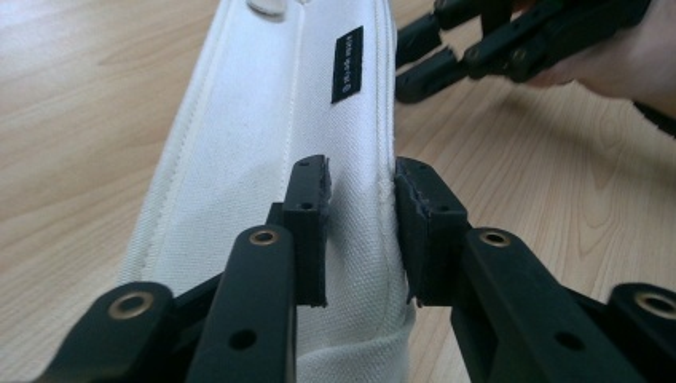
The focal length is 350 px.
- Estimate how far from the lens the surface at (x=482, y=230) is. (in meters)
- approximately 0.079 meters
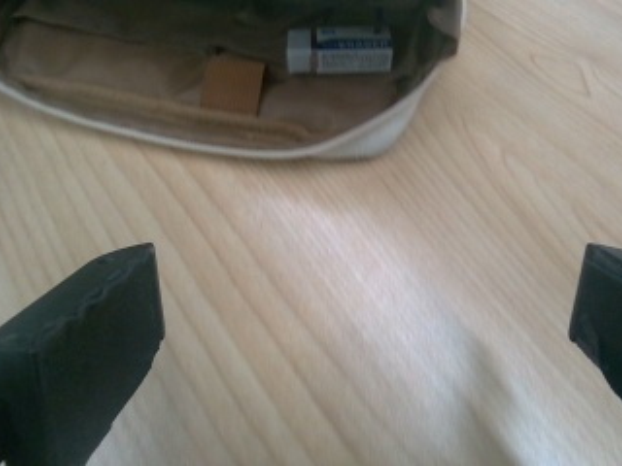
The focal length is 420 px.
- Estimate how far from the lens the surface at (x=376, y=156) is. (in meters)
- approximately 0.166 meters
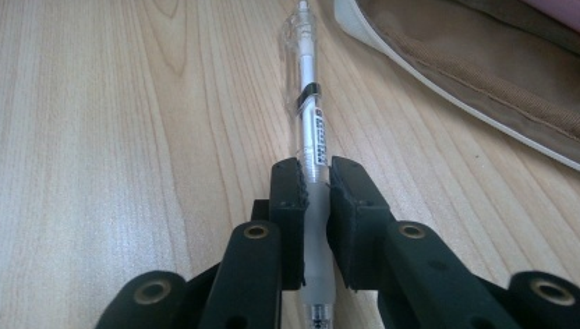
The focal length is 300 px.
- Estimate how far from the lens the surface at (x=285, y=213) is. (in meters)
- approximately 0.070 meters
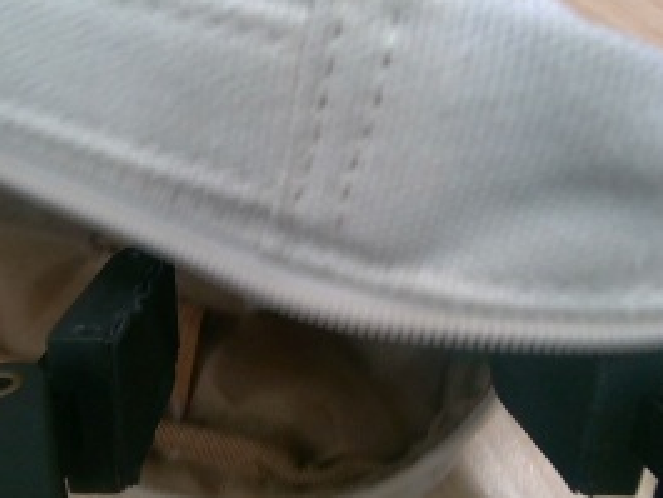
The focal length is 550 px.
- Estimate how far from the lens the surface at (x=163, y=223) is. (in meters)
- approximately 0.065 meters
